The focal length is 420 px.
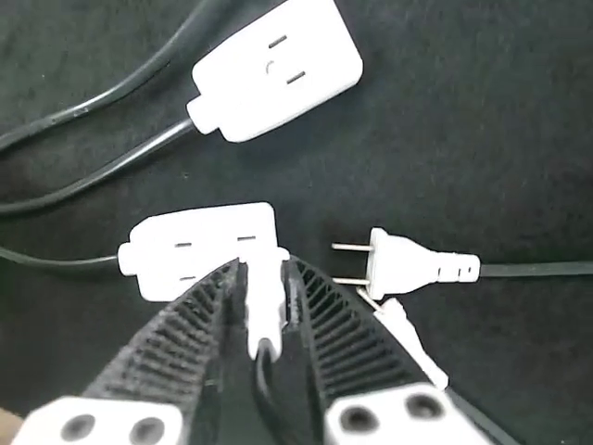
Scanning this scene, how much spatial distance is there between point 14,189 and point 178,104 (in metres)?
0.08

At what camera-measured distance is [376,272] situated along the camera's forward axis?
0.15 meters

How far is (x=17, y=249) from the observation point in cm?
17.2

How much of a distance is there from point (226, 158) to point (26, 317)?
0.361 feet

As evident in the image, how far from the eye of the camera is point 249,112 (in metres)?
0.13

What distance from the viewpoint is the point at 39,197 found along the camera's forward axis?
0.17 metres

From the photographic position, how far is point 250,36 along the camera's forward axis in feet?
0.42

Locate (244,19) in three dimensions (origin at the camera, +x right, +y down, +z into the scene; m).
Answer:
(-0.016, -0.068, 0.146)

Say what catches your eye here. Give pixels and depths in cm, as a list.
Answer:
- plug (265, 311): 11.9 cm
- socket (195, 246): 13.6 cm

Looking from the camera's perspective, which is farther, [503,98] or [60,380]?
[60,380]

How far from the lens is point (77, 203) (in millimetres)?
165

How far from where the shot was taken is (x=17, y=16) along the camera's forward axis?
0.15m

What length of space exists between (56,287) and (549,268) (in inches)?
7.49

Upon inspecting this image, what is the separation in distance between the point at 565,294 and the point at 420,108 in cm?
8.5

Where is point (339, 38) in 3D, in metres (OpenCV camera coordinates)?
(0.014, -0.053, 0.125)

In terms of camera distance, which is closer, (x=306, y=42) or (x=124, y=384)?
(x=124, y=384)

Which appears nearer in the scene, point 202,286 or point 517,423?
point 202,286

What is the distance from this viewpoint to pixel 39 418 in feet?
0.24
